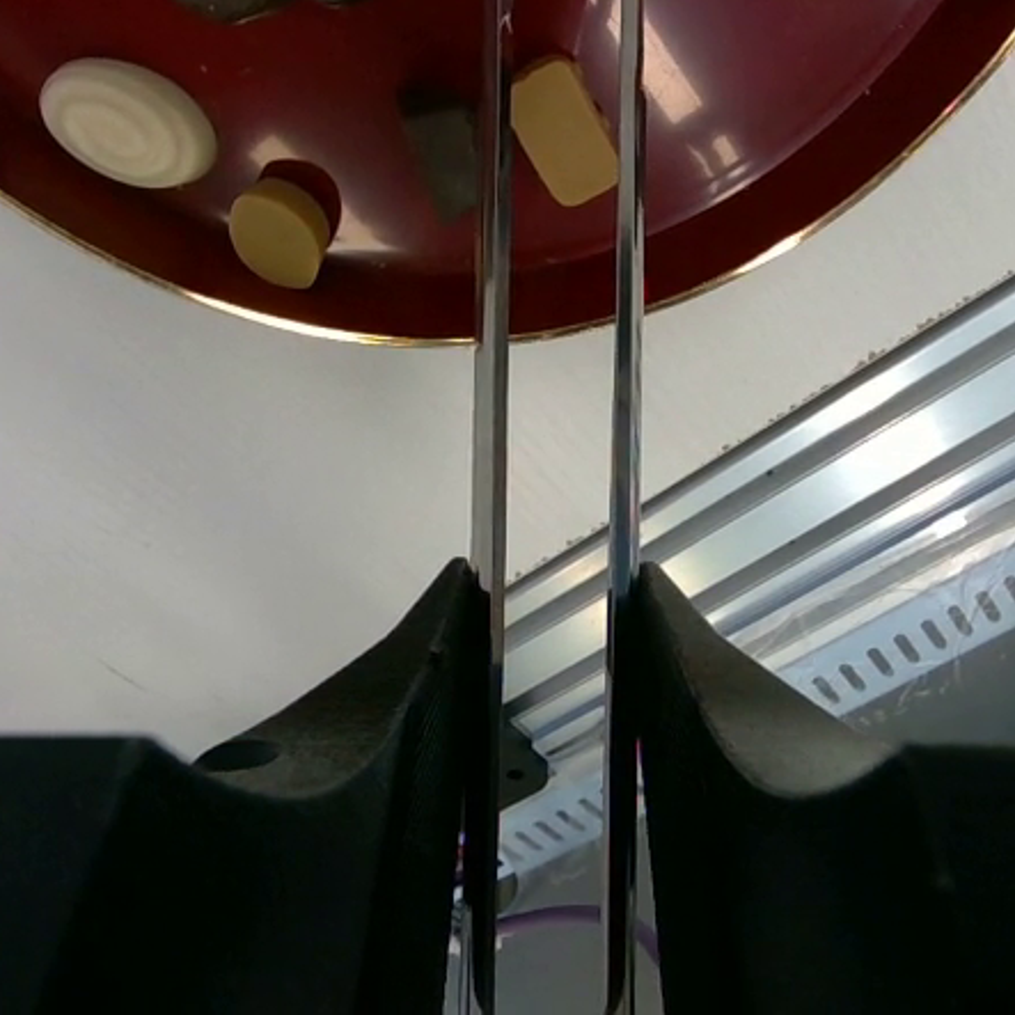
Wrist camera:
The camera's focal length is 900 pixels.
Quick check: width of the white disc? Give it in inches. Digits only.
1.0
Q: distance between the red plate located at (812, 40) and the white disc located at (124, 120)? Give it in inches. Digits only.
6.4
Need depth of the white disc from the camera. Give it in inches. Digits only.
8.1
